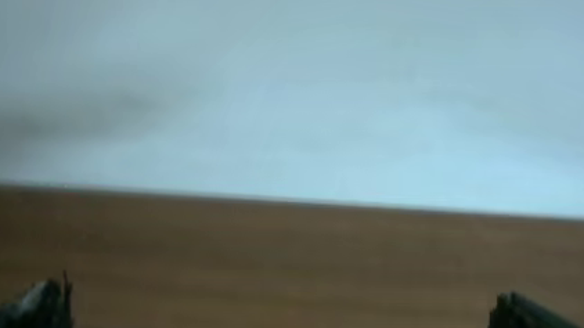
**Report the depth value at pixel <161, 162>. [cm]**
46 cm from the camera.

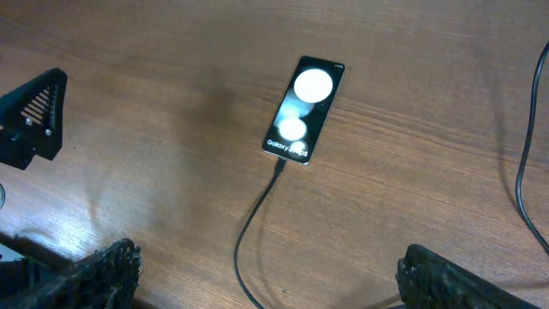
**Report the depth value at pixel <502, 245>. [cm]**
31 cm from the camera.

